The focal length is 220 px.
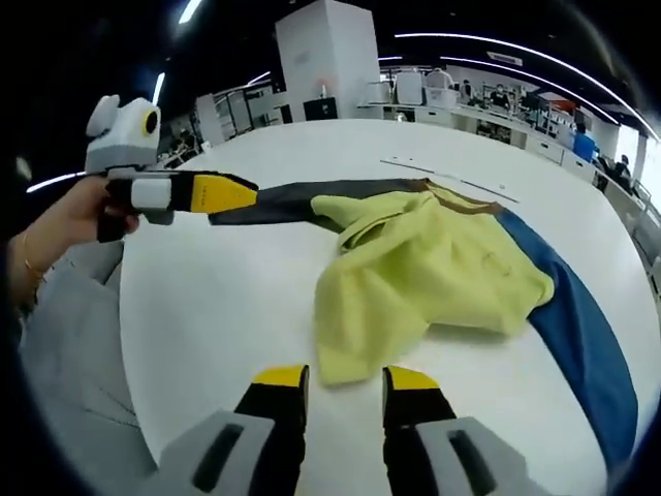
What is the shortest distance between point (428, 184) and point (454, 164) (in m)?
0.158

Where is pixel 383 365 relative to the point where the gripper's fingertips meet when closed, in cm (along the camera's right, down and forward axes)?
(1.8, 1.3, 0.9)

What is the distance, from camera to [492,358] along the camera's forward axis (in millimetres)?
125

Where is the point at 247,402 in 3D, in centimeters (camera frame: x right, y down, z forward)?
(-3.6, 5.3, 6.7)

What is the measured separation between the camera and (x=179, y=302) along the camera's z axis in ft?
0.676

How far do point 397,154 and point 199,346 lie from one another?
0.515m

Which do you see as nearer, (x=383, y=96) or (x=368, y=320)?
(x=368, y=320)

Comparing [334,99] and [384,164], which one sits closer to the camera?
[384,164]

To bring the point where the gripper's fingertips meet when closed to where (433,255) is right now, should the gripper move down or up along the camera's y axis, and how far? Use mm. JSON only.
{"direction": "up", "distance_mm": 64}

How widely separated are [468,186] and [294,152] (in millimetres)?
486

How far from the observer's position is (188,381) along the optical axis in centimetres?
13.7

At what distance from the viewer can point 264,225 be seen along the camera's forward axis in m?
0.291

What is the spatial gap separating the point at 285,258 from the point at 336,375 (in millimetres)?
140

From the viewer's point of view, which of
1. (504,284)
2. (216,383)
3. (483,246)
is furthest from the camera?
(483,246)

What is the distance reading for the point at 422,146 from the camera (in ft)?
1.630

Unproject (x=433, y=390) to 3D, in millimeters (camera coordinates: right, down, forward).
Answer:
(41, 54, 78)

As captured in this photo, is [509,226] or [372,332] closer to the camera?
[372,332]

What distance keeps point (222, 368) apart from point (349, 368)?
105 millimetres

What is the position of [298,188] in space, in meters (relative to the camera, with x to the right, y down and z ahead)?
(-0.072, -0.134, 0.357)

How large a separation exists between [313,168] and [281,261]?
0.287 metres

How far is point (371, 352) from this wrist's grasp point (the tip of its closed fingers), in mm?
16

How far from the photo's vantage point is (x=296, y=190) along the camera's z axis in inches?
13.73

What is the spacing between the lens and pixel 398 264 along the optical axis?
17.0cm

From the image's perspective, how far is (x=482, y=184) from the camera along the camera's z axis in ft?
1.037

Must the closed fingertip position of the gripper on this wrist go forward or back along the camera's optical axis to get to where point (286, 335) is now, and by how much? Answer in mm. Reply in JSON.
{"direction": "forward", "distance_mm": 38}

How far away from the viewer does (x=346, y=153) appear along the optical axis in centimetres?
49.2

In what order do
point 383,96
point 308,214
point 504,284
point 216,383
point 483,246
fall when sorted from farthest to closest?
1. point 383,96
2. point 308,214
3. point 483,246
4. point 504,284
5. point 216,383
